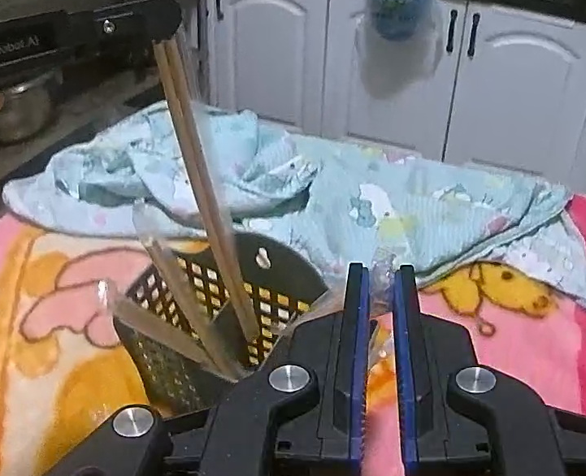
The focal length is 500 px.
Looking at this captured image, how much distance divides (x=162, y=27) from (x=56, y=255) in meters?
0.432

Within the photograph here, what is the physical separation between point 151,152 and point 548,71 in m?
1.113

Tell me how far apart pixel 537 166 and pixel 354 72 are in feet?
2.097

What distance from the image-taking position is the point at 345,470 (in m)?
0.071

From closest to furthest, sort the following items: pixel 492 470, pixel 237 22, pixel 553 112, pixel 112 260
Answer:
pixel 492 470
pixel 112 260
pixel 553 112
pixel 237 22

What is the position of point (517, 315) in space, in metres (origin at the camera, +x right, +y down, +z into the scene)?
(0.228, 0.087, 0.478)

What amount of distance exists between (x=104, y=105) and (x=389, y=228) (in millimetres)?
972

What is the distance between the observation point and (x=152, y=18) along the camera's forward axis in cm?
19.9

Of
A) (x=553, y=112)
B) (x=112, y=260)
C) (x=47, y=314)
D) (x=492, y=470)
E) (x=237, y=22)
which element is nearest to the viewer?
(x=492, y=470)

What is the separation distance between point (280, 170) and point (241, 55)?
3.632ft

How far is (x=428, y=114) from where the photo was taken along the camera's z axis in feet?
4.732

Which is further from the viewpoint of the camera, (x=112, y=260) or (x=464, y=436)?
(x=112, y=260)

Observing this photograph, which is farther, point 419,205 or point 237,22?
point 237,22

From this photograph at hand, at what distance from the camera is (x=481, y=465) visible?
0.217 feet

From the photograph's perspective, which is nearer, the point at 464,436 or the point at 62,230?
the point at 464,436

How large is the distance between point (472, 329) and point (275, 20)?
1.271 meters

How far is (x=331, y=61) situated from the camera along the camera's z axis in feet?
4.796

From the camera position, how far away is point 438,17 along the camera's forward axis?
1.250 metres

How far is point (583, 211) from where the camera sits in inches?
24.19

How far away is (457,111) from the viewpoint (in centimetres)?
139.9

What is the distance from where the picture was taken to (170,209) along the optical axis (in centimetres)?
59.7

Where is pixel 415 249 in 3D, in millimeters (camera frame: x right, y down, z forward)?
(132, 14, 532)

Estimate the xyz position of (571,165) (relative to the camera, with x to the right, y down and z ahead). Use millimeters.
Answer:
(835, -202, 1326)
